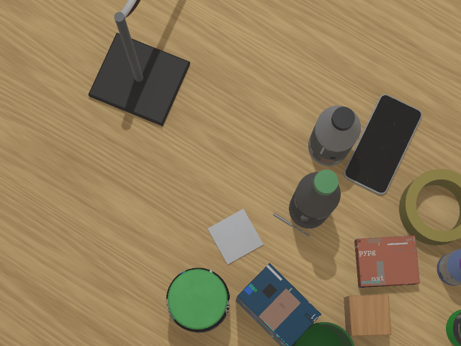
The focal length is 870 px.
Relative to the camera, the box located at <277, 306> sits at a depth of 3.7ft.
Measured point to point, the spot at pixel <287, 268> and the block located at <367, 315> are 0.5ft apart.
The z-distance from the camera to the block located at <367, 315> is 4.0ft.
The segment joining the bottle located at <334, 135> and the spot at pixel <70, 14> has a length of 1.6ft.
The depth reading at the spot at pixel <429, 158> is 4.4ft.
